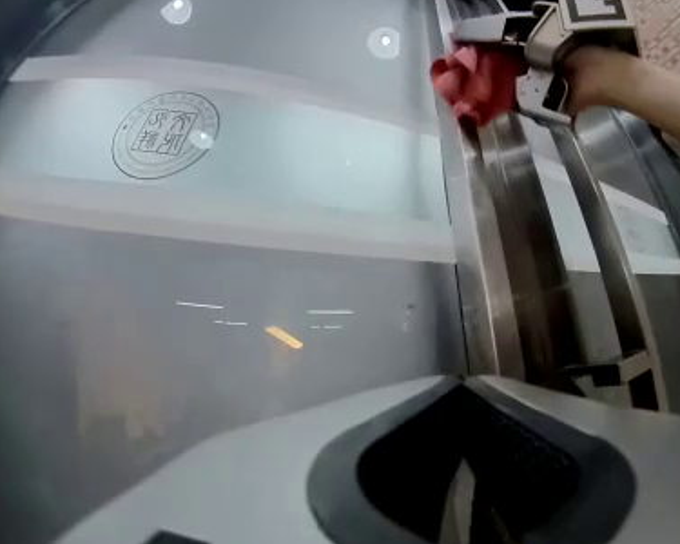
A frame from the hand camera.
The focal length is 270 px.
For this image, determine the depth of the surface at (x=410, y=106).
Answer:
Close to 35.5 cm.
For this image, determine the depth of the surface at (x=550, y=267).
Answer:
Close to 29.6 cm.
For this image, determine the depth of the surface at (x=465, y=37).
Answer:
Close to 21.4 cm.
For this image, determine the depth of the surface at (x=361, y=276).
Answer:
Close to 27.5 cm.
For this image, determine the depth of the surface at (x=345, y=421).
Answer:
Close to 8.2 cm.
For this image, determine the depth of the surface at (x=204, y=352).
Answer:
Close to 23.3 cm.
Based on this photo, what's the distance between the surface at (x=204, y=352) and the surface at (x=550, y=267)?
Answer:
It's about 40.7 cm.
